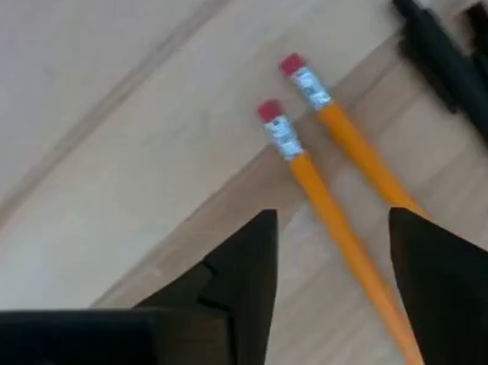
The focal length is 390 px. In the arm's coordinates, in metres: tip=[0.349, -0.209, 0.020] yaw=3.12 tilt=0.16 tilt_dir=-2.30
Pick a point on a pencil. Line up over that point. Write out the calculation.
Pencil: at (279, 126)
Spot straight below the gripper: (317, 195)
Offset right in the image ≈ -0.012 m
Offset up in the image ≈ 0.023 m
Image right, in the arm's axes = (cos(yaw), sin(yaw)) = (cos(3.12), sin(3.12)) = (-1.000, 0.022)
Image up, in the arm's axes = (-sin(yaw), cos(yaw)) = (-0.022, -1.000)
Move = offset right · image right + offset up · image up = -0.012 · (-1.000, 0.022) + 0.023 · (-0.022, -1.000) = (0.011, -0.023) m
Goal = tip + move = (0.349, -0.209) + (0.011, -0.023) = (0.360, -0.232) m
Length of the move = √(0.011² + (-0.023)²) = 0.025 m
Lined up before moving (within 0.02 m)? 0.025 ≥ 0.02, so no
